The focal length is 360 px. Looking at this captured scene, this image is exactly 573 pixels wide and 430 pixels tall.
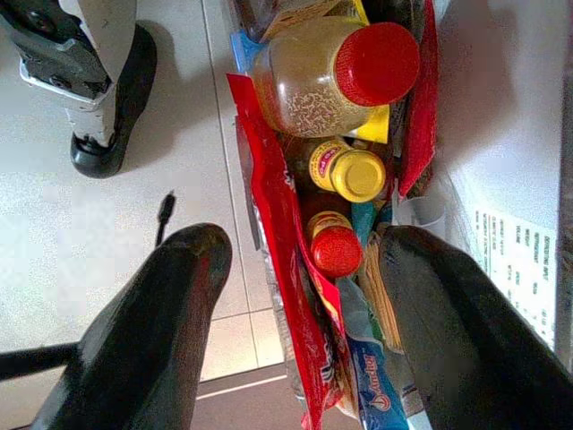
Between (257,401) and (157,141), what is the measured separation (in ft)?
1.75

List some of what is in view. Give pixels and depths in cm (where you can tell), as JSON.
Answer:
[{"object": "red packet", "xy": [287, 296]}, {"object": "yellow-capped jar", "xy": [349, 169], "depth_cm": 19.5}, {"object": "red-capped jar", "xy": [337, 76], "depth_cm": 15.7}, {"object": "small red-capped bottle", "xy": [333, 248], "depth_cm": 21.2}]

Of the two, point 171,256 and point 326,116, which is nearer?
point 171,256

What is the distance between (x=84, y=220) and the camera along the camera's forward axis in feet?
1.89

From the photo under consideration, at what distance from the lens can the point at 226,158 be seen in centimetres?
58.2

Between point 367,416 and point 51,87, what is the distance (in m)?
0.35

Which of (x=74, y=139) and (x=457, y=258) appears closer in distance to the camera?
(x=457, y=258)

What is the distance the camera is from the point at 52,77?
287mm

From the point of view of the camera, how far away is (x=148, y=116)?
21.31 inches

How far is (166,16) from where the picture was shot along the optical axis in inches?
19.79

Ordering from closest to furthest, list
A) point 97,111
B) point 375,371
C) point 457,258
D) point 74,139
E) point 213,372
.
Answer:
point 457,258 → point 375,371 → point 97,111 → point 74,139 → point 213,372

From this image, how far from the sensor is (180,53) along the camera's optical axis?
0.52 m

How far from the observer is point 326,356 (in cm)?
24.0

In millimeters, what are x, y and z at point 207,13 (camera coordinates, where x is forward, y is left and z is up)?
(512, 108, 275)

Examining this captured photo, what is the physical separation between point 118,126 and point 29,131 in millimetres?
136

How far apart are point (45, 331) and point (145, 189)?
1.043 feet

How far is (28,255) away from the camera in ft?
1.92

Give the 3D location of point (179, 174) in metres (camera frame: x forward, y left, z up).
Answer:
(0.576, 0.165, 0.056)
